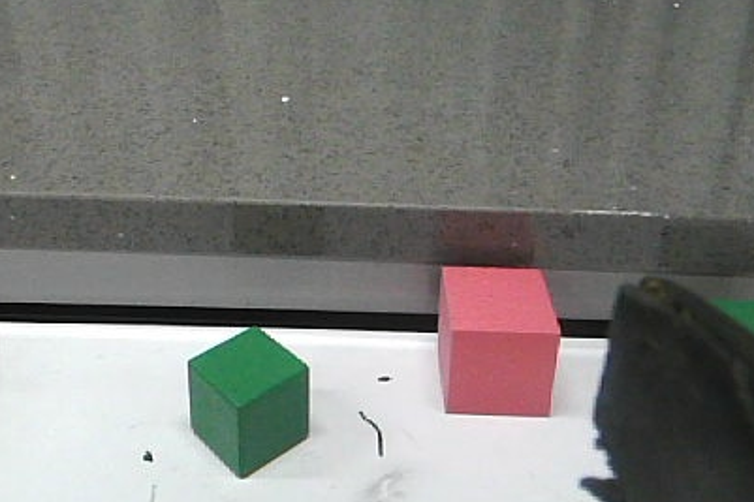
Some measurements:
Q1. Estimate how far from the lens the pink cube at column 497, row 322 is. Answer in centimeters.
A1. 51.1 centimeters.

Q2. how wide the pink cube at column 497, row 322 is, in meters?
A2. 0.067 meters.

